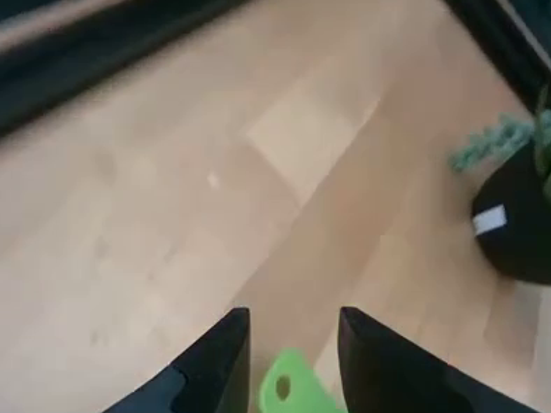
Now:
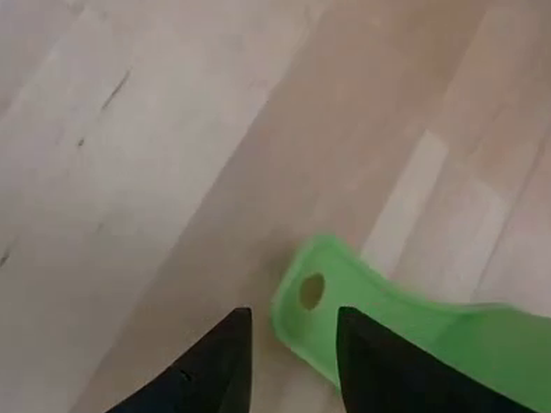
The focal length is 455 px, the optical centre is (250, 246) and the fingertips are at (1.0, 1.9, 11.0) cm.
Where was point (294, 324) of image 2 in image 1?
[272, 409]
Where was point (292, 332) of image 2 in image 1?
out of view
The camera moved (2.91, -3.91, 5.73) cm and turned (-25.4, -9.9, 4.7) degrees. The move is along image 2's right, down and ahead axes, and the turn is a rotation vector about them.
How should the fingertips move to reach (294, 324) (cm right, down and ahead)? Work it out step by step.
Same point in image 1: (272, 409)
Lens distortion: small
Corrected for the turn = (272, 409) rotated by (25.4, 9.9, -4.7) degrees = (355, 196)
Disparity in y = 196 - 324 = -128 px
Pixels from centre = 196 - 246 = -50 px
Depth = (focal length * move down - pixels from centre * move ahead) / disparity = (455 * (-3.91) - (-50) * 5.73) / (-128) = (-1779.05 - (-286.5)) / (-128) = -1492.55 / (-128) = 11.7 cm
Right of the camera = (x - centre x) * depth / focal length = (294 - 250) * 11.7 / 455 = 1.1 cm
Down from the camera = (y - centre y) * depth / focal length = (324 - 246) * 11.7 / 455 = 2.0 cm
From the fingertips = (right, down, depth) - fingertips = (1.1, 2.0, 11.7) - (1.0, 1.9, 11.0) = (0.1, 0.1, 0.7) cm
Would closing now pinch that exact spot? maybe
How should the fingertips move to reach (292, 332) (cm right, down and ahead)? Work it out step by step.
Same point in image 1: out of view, so can't triangulate
Depth: about 12.4 cm
Right of the camera = (x - centre x) * depth / focal length = (292 - 250) * 12.4 / 455 = 1.1 cm
Down from the camera = (y - centre y) * depth / focal length = (332 - 246) * 12.4 / 455 = 2.3 cm
From the fingertips = (right, down, depth) - fingertips = (1.1, 2.3, 12.4) - (1.0, 1.9, 11.0) = (0.1, 0.4, 1.4) cm
Would closing now pinch that exact spot? maybe
